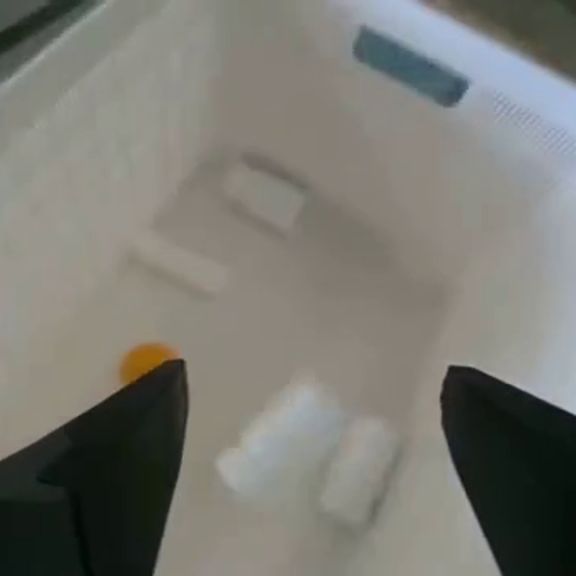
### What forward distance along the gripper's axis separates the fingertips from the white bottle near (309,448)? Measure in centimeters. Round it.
Around 23 cm

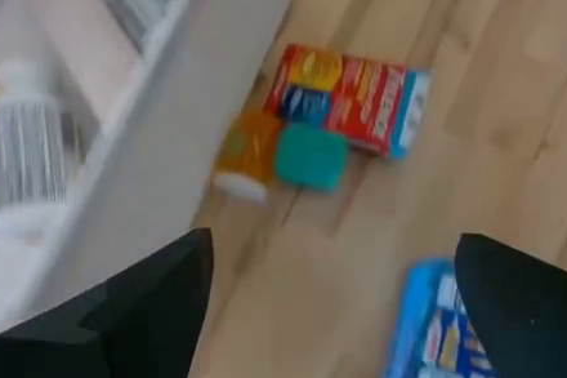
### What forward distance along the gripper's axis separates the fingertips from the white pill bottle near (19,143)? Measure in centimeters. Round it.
Around 18 cm

